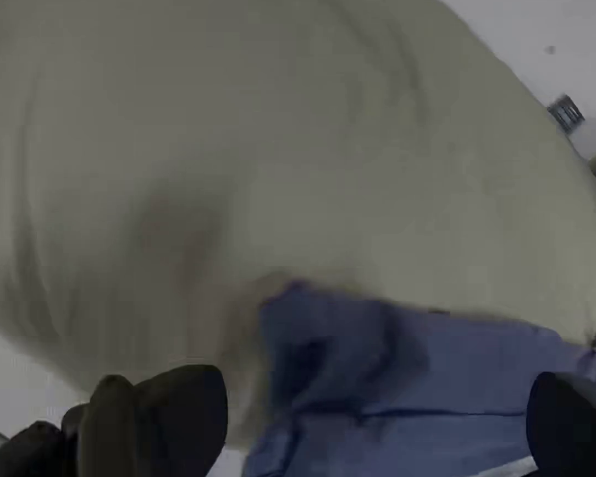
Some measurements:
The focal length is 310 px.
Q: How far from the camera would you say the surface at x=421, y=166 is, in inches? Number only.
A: 10.8
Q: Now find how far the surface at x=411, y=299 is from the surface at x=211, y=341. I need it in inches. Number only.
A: 5.4
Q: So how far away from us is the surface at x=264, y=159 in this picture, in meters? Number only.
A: 0.202
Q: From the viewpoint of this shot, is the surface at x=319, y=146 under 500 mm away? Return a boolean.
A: True
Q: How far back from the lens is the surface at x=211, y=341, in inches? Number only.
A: 6.0
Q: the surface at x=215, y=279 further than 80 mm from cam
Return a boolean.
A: True
